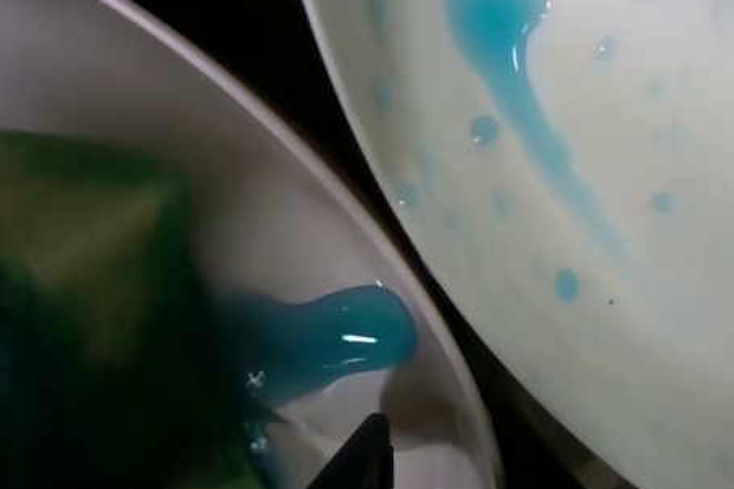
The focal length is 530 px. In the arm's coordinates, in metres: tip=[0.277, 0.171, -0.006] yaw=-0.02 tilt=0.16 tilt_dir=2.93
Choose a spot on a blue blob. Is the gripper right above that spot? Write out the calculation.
Blue blob: pixel (331, 333)
Spot straight below the gripper: (448, 427)
Offset right in the image ≈ -0.023 m
Offset up in the image ≈ 0.016 m
Image right, in the arm's axes = (cos(yaw), sin(yaw)) = (cos(-0.02), sin(-0.02)) = (1.000, -0.020)
Image up, in the arm's axes = (-sin(yaw), cos(yaw)) = (0.020, 1.000)
Move = offset right × image right + offset up × image up = -0.023 × (1.000, -0.020) + 0.016 × (0.020, 1.000) = (-0.023, 0.016) m
New position = tip + move = (0.277, 0.171) + (-0.023, 0.016) = (0.254, 0.187) m
Length of the move = √((-0.023)² + 0.016²) = 0.028 m
Lined up (within 0.02 m)? 0.028 ≥ 0.02, so no
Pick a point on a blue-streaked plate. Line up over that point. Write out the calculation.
Blue-streaked plate: pixel (710, 200)
Spot straight below the gripper: (448, 427)
Offset right in the image ≈ 0.039 m
Offset up in the image ≈ 0.045 m
Image right, in the arm's axes = (cos(yaw), sin(yaw)) = (cos(-0.02), sin(-0.02)) = (1.000, -0.020)
Image up, in the arm's axes = (-sin(yaw), cos(yaw)) = (0.020, 1.000)
Move = offset right × image right + offset up × image up = 0.039 × (1.000, -0.020) + 0.045 × (0.020, 1.000) = (0.040, 0.044) m
New position = tip + move = (0.277, 0.171) + (0.040, 0.044) = (0.317, 0.215) m
Length of the move = √(0.040² + 0.044²) = 0.059 m
Lined up already (within 0.02 m)? 0.059 ≥ 0.02, so no
